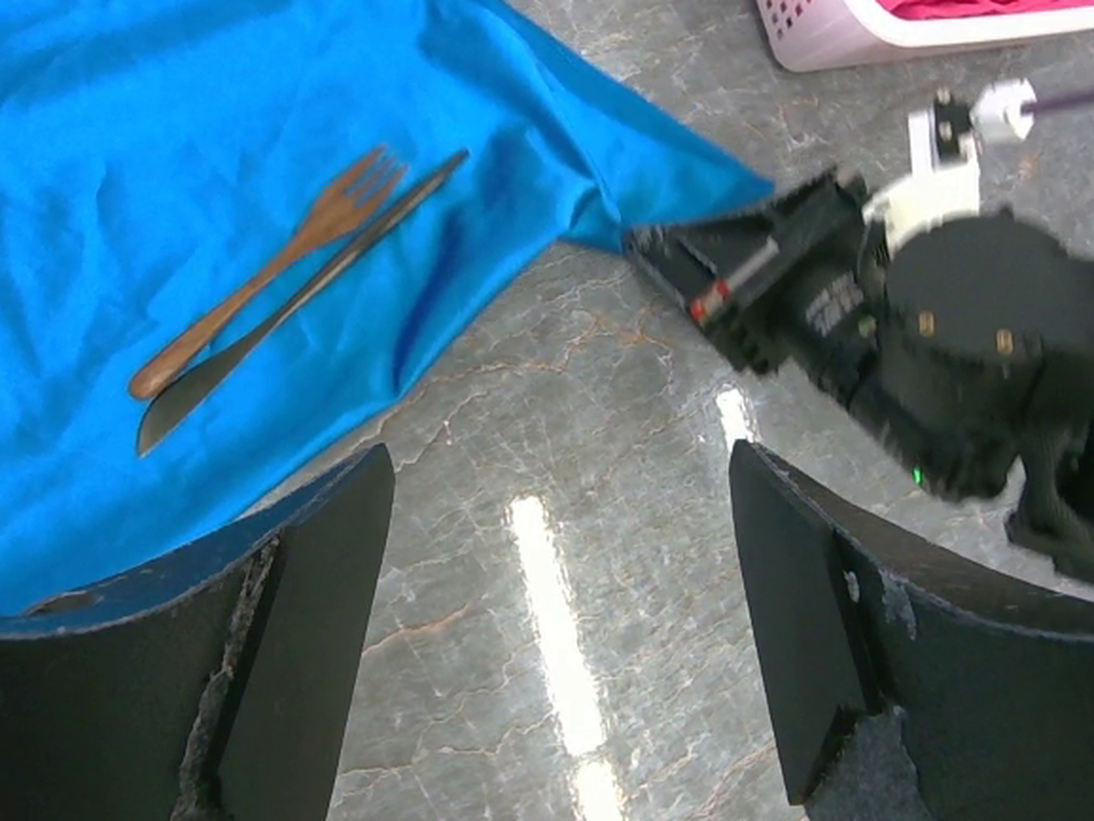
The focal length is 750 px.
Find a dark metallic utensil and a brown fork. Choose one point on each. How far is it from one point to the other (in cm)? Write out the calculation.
Dark metallic utensil: pixel (192, 386), depth: about 32.9 cm
Brown fork: pixel (364, 186), depth: about 36.9 cm
Difference in the image plane: about 11.9 cm
Depth difference = 36.9 - 32.9 = 4.0 cm
Distance = sqrt(difference in the image plane^2 + depth difference^2) = sqrt(11.9^2 + 4.0^2) = 12.6 cm
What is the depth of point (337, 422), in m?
0.347
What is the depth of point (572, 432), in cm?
39.1
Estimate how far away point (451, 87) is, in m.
0.393
